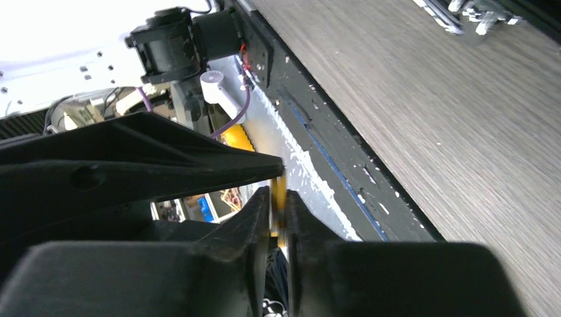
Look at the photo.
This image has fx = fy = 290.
Input: Estimate how far the surface at (239, 134) lies from the surface at (513, 117) in the physical scene.
Output: About 54.2 cm
Input: Is the surface at (318, 202) more in the foreground than the surface at (239, 134)?
Output: Yep
Input: How far does the camera sit from the surface at (227, 14)?
Output: About 40.8 cm
Input: How far does the surface at (347, 21) lie from the point of view of this shot?
Output: About 21.8 cm
Input: distance from camera to the surface at (534, 192)?
Output: About 14.1 cm
